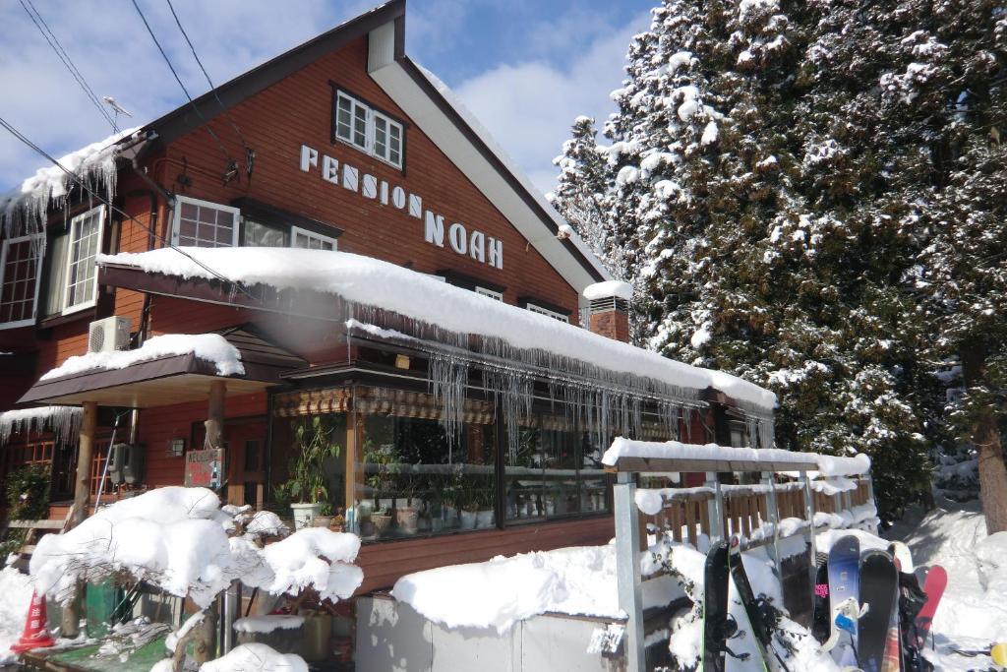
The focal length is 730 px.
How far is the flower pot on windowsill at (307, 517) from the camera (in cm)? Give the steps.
Opposite edges: (290, 507), (321, 507)
Real size ~ 30.6 cm
Apparent size = 321 - 290 = 31 px
Depth = focal length * real size / apparent size = 730 * 30.6 / 31 = 720.6 cm
